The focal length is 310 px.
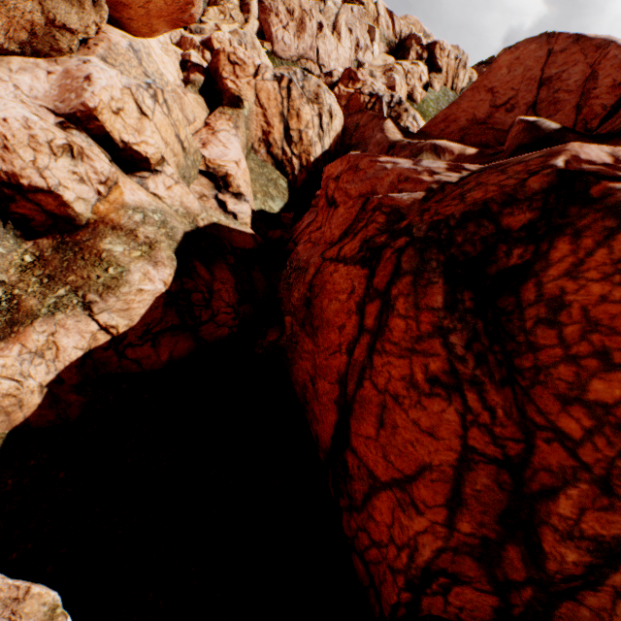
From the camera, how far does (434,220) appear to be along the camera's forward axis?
842 cm

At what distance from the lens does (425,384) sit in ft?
24.2

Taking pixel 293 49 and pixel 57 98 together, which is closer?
pixel 57 98

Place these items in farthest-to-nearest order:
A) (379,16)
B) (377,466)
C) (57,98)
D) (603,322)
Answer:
1. (379,16)
2. (57,98)
3. (377,466)
4. (603,322)

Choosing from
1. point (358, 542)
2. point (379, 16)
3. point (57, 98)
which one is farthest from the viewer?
point (379, 16)

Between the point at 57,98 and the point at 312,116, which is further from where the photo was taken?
the point at 312,116

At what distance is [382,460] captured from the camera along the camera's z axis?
27.2 ft

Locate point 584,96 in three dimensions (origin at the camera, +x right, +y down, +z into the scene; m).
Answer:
(19.23, -15.01, 21.78)

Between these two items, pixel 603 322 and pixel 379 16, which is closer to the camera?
pixel 603 322

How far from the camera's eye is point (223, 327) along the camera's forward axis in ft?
45.0

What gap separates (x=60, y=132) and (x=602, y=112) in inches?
1205

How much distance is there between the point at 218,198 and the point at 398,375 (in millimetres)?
15824

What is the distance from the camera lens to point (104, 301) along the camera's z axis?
36.0 ft

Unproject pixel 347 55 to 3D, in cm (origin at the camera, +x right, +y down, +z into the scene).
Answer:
(482, -3289, 4009)

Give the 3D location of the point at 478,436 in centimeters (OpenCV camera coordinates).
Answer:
(360, 269, 665)

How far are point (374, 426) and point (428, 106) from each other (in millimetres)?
56658

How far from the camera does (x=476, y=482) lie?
683cm

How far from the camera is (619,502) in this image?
5332mm

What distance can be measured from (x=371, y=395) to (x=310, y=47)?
42096 mm

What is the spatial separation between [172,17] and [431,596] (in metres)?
25.5

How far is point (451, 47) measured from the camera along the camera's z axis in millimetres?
53594

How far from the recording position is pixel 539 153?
331 inches

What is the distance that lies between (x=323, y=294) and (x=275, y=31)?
37.0 metres
